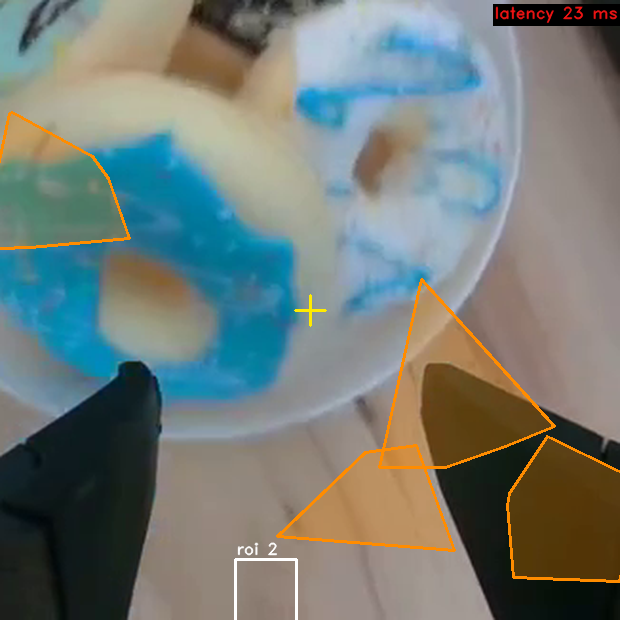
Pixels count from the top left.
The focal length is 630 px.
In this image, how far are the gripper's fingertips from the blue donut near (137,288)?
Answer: 4.0cm
